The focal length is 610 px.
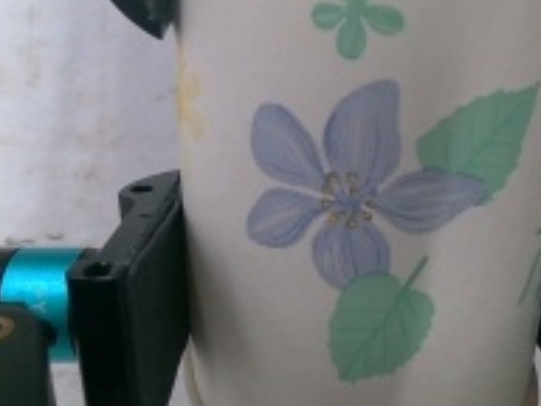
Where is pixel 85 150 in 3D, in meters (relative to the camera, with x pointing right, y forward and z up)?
(-0.052, 0.178, 0.015)

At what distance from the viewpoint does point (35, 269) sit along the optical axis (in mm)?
75

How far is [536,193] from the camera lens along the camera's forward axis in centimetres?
6.5

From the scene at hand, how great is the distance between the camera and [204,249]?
7.4 centimetres

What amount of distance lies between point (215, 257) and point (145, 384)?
0.68 inches

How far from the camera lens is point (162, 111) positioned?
180mm

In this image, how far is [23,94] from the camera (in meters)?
0.18

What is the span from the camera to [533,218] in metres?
0.07

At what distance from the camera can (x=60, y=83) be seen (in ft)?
0.61

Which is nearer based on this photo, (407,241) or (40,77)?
(407,241)

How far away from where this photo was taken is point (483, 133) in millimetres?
59

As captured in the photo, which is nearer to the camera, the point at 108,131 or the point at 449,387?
the point at 449,387

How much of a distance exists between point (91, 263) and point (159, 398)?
20mm

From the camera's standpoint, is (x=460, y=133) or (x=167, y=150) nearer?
(x=460, y=133)

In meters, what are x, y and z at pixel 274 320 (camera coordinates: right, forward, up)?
(0.001, 0.067, -0.013)

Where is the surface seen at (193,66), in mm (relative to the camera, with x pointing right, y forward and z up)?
(-8, 67, 15)

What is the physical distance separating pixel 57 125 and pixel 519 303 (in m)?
0.15

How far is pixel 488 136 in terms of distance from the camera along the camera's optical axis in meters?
0.06

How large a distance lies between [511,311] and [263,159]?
0.03 meters

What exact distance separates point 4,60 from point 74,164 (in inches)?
1.70

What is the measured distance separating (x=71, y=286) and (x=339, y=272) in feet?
0.10
